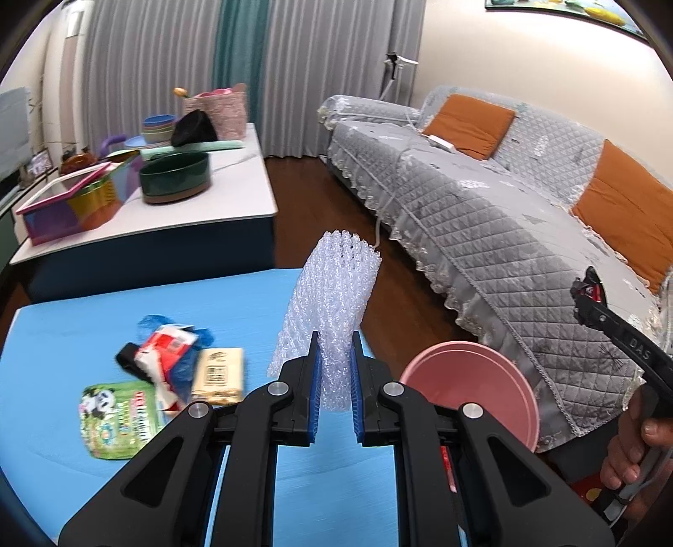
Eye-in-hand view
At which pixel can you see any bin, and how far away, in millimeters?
(475, 386), 390 millimeters
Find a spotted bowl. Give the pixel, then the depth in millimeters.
I can't answer that: there isn't a spotted bowl in the photo.
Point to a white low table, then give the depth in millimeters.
(236, 194), 397 millimeters
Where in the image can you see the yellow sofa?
I can't see the yellow sofa here.
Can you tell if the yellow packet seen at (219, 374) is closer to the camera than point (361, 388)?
no
